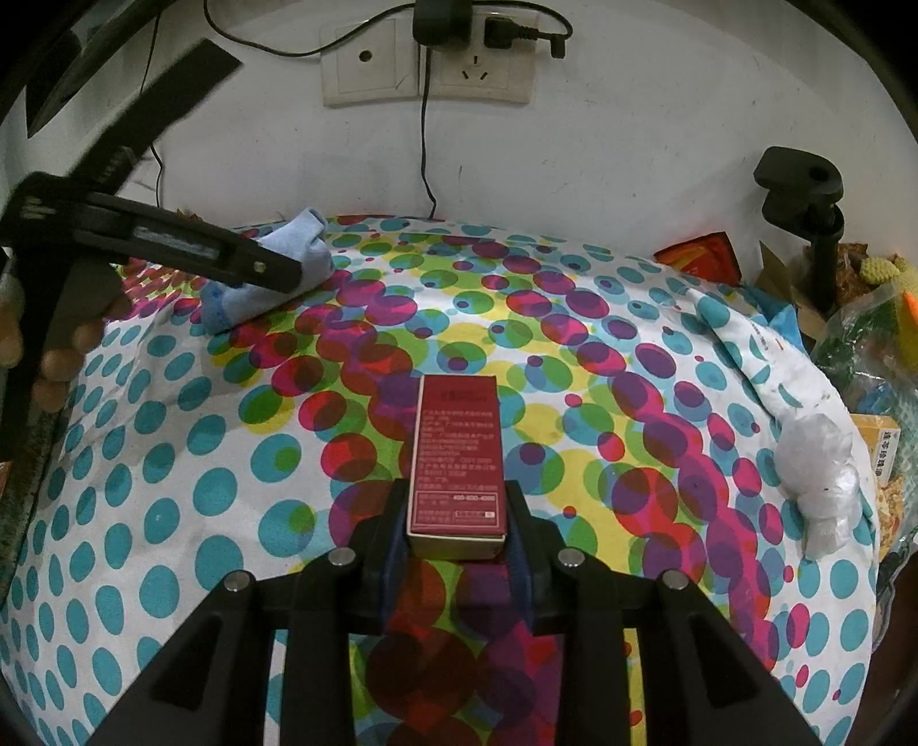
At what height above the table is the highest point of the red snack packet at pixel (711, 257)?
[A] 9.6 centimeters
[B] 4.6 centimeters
[B] 4.6 centimeters
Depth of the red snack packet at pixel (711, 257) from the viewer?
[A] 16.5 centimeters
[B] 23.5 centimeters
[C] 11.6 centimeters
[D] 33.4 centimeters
[B] 23.5 centimeters
